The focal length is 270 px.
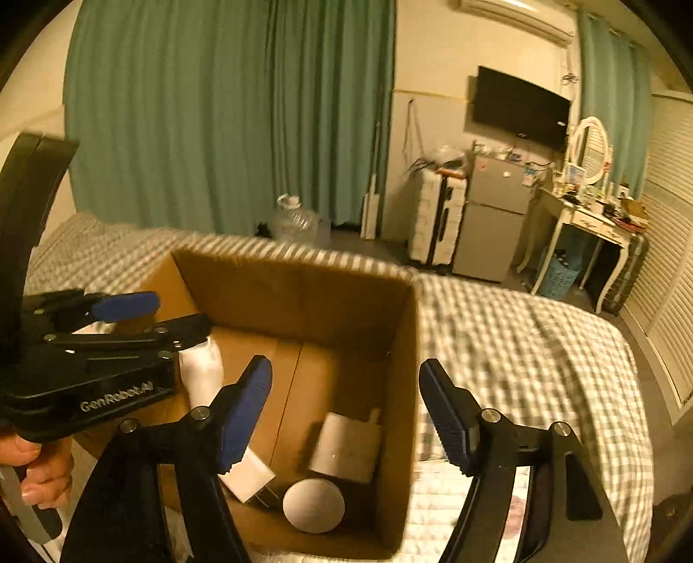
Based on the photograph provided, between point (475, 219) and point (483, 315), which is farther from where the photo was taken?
point (475, 219)

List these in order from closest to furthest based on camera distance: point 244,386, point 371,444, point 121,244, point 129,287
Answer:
1. point 244,386
2. point 371,444
3. point 129,287
4. point 121,244

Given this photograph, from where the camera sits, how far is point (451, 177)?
129.1cm

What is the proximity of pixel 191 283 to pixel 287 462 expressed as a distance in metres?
0.181

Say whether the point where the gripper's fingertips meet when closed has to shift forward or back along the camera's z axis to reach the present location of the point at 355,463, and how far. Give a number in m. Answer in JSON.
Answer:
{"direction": "forward", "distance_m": 0.044}

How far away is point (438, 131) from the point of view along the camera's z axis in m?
1.497

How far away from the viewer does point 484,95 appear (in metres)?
1.205

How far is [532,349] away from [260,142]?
79.76 inches

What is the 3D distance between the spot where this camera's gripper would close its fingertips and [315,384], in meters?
0.119

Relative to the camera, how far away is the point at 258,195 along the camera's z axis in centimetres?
185.4

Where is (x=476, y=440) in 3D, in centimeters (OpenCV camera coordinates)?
(4.0, 4.6, 6.6)

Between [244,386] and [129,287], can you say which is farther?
[129,287]

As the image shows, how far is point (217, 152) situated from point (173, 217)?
19.15 inches

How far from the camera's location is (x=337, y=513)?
4.42 inches

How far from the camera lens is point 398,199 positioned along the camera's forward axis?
1.872 metres

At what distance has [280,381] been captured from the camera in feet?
0.764

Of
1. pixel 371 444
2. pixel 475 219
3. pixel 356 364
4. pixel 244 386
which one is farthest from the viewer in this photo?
pixel 475 219

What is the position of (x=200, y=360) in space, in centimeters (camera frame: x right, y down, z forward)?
(-12.5, 6.0, 20.1)

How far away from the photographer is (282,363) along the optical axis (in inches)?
9.66

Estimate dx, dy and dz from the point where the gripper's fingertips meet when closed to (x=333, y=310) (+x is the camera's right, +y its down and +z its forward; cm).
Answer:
(-1.1, -2.0, 9.2)

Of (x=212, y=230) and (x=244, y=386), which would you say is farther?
(x=212, y=230)

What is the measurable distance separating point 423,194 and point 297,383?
54.51 inches

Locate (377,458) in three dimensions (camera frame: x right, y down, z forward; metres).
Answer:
(0.025, 0.130, 0.177)

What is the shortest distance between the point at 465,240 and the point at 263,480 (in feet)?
5.252

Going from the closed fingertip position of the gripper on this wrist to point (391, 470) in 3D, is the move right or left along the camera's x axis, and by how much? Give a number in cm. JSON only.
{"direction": "right", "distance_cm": 2.7}

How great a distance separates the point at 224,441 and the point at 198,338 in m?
0.097

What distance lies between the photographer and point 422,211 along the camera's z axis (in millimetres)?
1443
